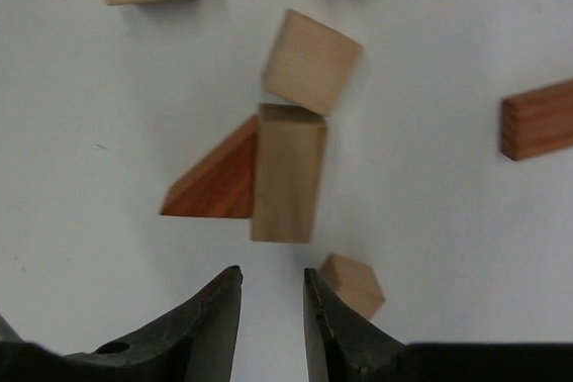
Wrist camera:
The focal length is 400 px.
tool tip to the small tan cube at column 354, row 280 along axis: 38 millimetres
side shift to align with the small tan cube at column 354, row 280: right 43 millimetres
remaining stroke from the gripper tips to the block at column 313, row 60: 64 millimetres
